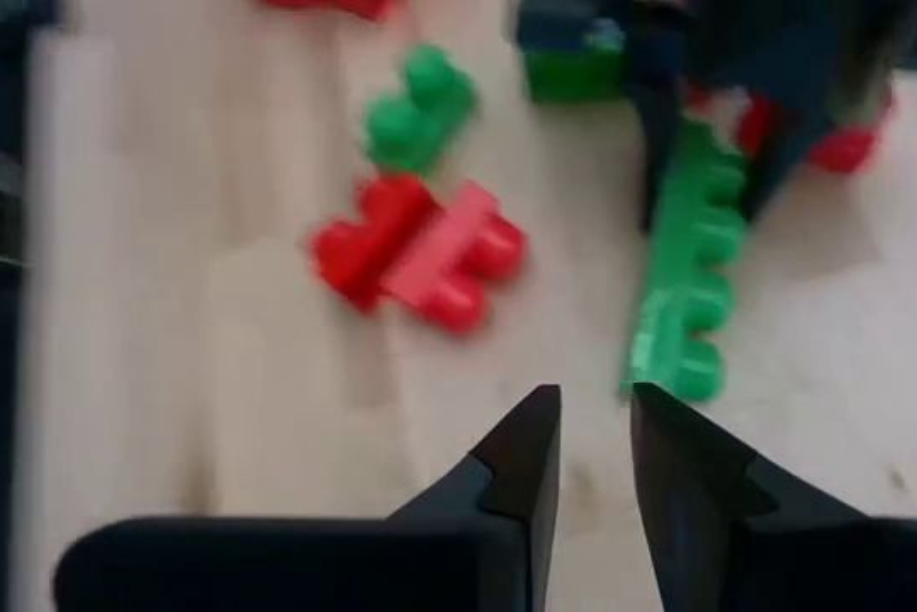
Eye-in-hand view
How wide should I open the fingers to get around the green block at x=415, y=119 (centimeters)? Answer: ~3.5 centimeters
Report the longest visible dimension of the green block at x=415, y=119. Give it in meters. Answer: ~0.060 meters
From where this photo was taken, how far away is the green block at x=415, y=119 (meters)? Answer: ~0.266 meters
